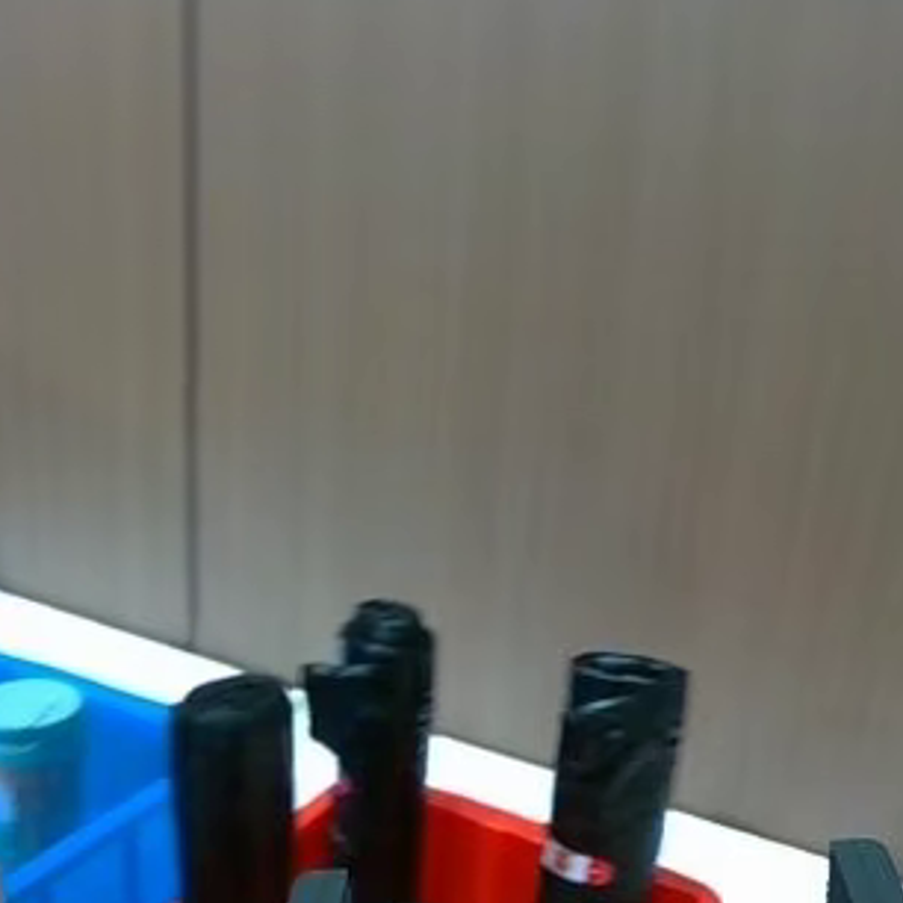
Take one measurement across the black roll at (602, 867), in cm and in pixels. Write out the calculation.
True size ≈ 4.0 cm
Edge pixels: (545, 858), (650, 875)
Apparent size = √((650 − 545)² + (875 − 858)²) = 106 px
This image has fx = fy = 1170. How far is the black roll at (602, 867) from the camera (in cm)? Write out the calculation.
Distance from the camera = focal length × true size / apparent size = 1170 × 4.0 / 106 = 44.2 cm
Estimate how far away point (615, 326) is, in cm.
59.6
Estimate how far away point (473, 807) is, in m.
0.507
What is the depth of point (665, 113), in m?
0.558
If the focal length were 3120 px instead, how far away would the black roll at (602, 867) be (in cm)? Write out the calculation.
Distance from the camera = focal length × true size / apparent size = 3120 × 4.0 / 106 = 117.7 cm
